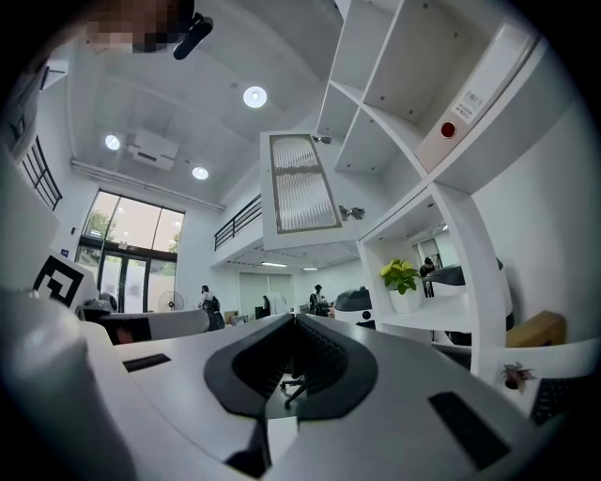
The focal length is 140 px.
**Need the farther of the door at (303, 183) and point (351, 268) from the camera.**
point (351, 268)

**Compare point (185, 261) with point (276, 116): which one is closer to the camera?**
point (276, 116)

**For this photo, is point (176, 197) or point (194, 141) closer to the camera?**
point (194, 141)

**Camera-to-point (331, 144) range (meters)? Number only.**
0.62

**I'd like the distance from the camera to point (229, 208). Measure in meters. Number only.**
4.93

